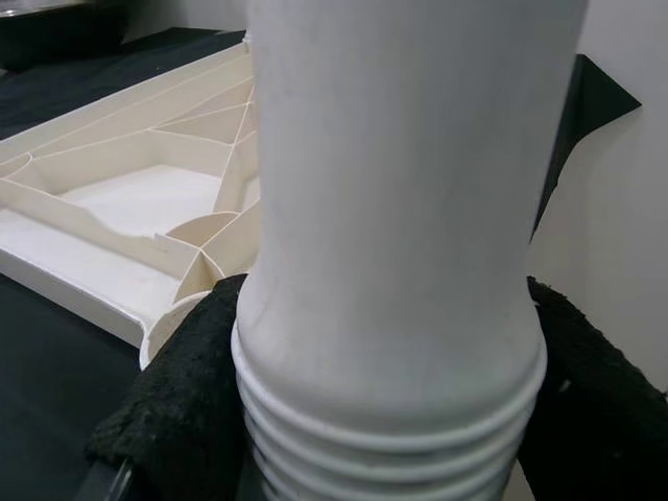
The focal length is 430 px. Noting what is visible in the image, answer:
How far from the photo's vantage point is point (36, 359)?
24.7cm

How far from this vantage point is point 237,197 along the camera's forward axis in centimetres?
32.3

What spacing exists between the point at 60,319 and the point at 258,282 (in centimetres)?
26.6

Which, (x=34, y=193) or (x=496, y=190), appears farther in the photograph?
(x=34, y=193)

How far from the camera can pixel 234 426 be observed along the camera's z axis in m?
0.066

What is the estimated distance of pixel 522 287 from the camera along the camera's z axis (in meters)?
0.062

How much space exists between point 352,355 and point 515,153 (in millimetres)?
34

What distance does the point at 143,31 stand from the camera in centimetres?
90.9

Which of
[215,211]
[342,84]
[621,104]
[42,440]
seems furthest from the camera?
[621,104]

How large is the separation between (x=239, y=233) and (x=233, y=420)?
0.644ft

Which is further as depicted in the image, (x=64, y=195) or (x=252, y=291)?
(x=64, y=195)

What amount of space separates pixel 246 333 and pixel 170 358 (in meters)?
0.012

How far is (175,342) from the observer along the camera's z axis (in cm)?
6.6

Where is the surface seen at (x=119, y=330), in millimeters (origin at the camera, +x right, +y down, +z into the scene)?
(-124, 45, 243)

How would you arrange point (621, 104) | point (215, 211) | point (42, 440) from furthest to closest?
1. point (621, 104)
2. point (215, 211)
3. point (42, 440)

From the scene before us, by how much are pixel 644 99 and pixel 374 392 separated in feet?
2.323

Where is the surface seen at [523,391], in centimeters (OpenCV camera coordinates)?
(2.6, 2.0, 5.9)

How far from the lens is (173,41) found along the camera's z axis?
81.2 centimetres

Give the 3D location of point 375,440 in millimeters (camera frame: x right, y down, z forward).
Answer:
(5, 24, 55)

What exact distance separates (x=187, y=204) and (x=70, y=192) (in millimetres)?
114

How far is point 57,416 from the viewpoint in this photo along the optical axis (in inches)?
8.56

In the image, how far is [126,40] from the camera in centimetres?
89.5
